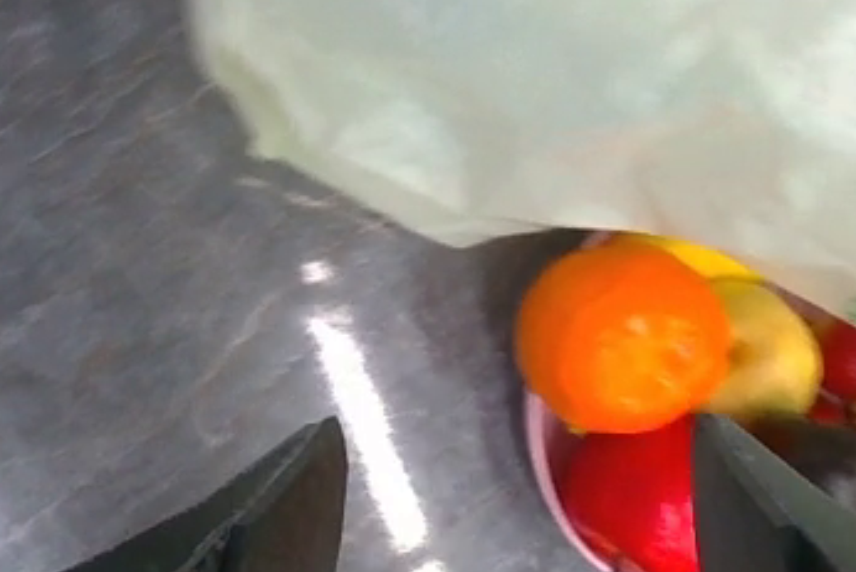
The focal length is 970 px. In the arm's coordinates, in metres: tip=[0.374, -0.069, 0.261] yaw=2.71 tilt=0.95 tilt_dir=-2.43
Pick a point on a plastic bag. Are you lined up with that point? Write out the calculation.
Plastic bag: at (679, 16)
Going straight down, the gripper lands at: (189, 340)
Gap right in the image ≈ 0.114 m
Gap up in the image ≈ 0.102 m
Image right, in the arm's axes = (cos(yaw), sin(yaw)) = (cos(2.71), sin(2.71)) = (-0.908, 0.418)
Image up, in the arm's axes = (-sin(yaw), cos(yaw)) = (-0.418, -0.908)
Move = gap right * image right + gap up * image up = 0.114 * (-0.908, 0.418) + 0.102 * (-0.418, -0.908) = (-0.146, -0.045) m
New position = tip + move = (0.374, -0.069) + (-0.146, -0.045) = (0.228, -0.114) m
Length of the move = sqrt((-0.146)^2 + (-0.045)^2) = 0.153 m
Lined up (within 0.02 m)? 0.153 >= 0.02, so no
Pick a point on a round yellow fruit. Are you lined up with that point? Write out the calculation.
Round yellow fruit: at (773, 377)
Going straight down, the gripper lands at: (189, 340)
Gap right in the image ≈ 0.238 m
Gap up in the image ≈ -0.021 m
Image right, in the arm's axes = (cos(yaw), sin(yaw)) = (cos(2.71), sin(2.71)) = (-0.908, 0.418)
Image up, in the arm's axes = (-sin(yaw), cos(yaw)) = (-0.418, -0.908)
Move = gap right * image right + gap up * image up = 0.238 * (-0.908, 0.418) + (-0.021) * (-0.418, -0.908) = (-0.207, 0.119) m
New position = tip + move = (0.374, -0.069) + (-0.207, 0.119) = (0.167, 0.050) m
Length of the move = sqrt((-0.207)^2 + 0.119^2) = 0.239 m
Lined up (within 0.02 m)? 0.239 >= 0.02, so no
